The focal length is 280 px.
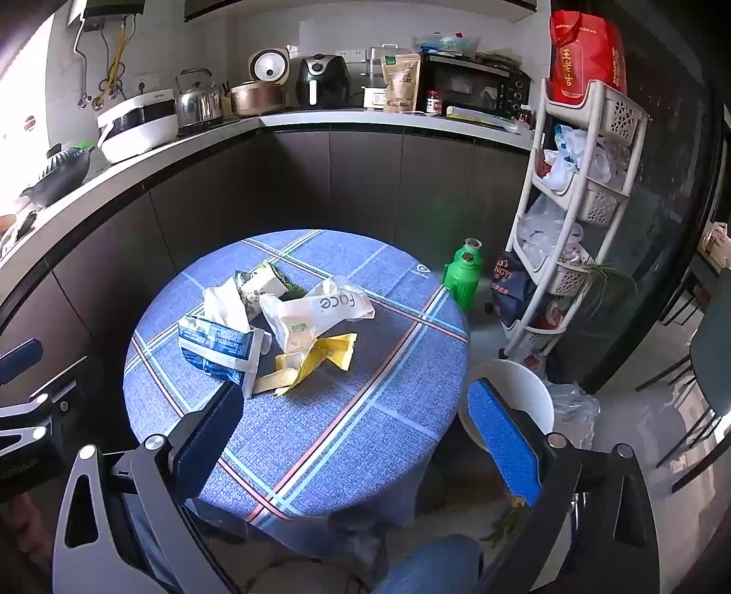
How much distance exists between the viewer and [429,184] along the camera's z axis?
111.8 cm

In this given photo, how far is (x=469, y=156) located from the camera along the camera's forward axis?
1002 millimetres

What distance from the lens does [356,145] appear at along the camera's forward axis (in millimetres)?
1053

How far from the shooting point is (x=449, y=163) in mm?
1041

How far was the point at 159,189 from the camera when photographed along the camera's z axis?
0.580 m

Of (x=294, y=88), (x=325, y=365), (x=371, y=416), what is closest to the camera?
(x=371, y=416)

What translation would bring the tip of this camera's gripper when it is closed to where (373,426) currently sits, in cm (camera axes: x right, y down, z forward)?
(1.6, 10.1, 17.5)

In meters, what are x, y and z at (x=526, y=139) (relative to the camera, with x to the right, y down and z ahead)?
(0.711, -0.712, 0.872)

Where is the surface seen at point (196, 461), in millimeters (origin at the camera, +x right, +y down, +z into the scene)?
(-51, 49, 69)

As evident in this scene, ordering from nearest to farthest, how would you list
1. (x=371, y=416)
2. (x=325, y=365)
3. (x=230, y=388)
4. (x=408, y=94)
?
1. (x=230, y=388)
2. (x=371, y=416)
3. (x=325, y=365)
4. (x=408, y=94)

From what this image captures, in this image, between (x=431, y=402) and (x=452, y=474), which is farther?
(x=452, y=474)

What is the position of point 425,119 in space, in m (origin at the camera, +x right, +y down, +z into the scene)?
(0.270, -0.757, 0.923)

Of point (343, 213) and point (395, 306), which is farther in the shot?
point (343, 213)

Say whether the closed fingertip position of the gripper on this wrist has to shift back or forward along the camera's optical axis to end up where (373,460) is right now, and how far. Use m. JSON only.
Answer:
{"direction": "forward", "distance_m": 0.144}

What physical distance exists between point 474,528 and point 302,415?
2.388ft

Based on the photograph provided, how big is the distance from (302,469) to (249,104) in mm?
1403

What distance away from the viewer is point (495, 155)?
3.185ft

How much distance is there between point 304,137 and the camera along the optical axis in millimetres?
1049

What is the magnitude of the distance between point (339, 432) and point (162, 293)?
1.469 ft

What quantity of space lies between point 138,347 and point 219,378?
198 millimetres

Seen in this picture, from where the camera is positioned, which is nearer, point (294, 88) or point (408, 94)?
point (408, 94)

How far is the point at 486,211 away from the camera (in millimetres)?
1147

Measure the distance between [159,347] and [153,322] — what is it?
0.234ft

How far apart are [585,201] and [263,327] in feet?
2.870

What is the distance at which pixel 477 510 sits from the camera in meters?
0.630

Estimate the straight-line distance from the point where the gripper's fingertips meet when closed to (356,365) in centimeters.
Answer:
24.3

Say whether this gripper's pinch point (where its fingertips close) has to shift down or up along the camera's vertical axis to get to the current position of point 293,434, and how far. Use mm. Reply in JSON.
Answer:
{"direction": "down", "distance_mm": 110}
